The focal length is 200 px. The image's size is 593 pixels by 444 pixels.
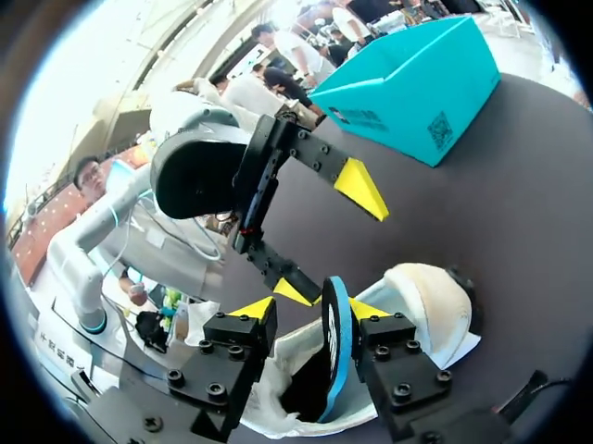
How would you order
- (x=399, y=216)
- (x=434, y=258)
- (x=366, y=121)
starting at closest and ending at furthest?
(x=434, y=258)
(x=399, y=216)
(x=366, y=121)

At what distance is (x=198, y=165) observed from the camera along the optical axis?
115 millimetres

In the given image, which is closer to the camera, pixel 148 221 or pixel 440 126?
pixel 440 126

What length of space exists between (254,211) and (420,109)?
219 mm

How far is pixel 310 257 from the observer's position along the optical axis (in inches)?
13.55

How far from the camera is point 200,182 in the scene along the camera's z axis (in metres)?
0.125

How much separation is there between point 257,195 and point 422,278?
14.0cm

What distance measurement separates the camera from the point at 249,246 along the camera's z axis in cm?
18.0

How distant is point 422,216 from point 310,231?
0.219m

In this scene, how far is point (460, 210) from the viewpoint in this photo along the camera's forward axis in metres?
0.175

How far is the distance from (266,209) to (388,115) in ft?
0.656

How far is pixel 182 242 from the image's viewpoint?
0.807 meters

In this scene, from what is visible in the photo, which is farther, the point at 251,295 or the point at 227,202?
the point at 251,295

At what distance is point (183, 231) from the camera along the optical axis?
815 mm

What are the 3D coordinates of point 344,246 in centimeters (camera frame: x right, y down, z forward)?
(5.2, 2.9, 29.6)

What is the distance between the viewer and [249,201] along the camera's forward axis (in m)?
0.165

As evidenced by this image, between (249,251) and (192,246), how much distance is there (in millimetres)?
807

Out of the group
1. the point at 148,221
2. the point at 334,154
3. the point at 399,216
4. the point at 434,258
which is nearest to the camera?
the point at 334,154

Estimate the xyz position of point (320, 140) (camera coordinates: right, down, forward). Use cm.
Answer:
(0.6, -5.6, 11.6)

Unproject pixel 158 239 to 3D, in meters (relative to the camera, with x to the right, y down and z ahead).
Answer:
(-0.726, 0.055, 0.730)

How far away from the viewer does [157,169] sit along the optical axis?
97 mm

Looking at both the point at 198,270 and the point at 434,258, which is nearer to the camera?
the point at 434,258

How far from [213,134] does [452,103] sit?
28.8 cm
